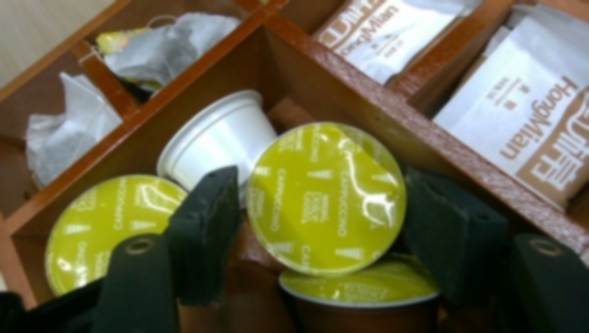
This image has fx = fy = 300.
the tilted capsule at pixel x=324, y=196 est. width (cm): 4.6
